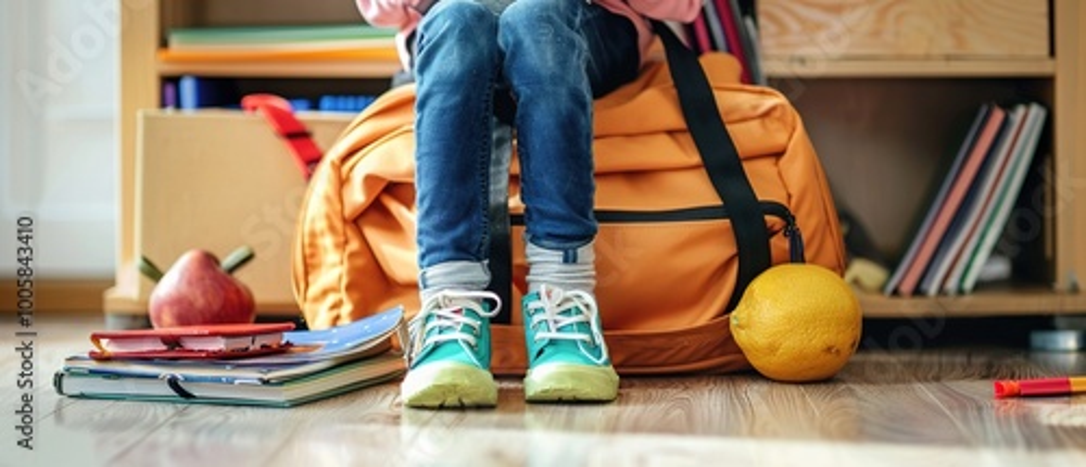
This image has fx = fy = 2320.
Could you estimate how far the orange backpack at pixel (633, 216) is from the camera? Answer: Depth: 82.8 inches.
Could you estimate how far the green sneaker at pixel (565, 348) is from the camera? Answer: Depth: 76.7 inches.
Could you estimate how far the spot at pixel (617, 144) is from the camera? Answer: Depth: 84.4 inches.
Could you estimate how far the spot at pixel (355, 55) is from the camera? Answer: Depth: 98.7 inches.
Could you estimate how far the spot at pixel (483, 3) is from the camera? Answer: Depth: 81.3 inches.
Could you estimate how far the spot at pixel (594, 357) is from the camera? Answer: Depth: 77.0 inches.
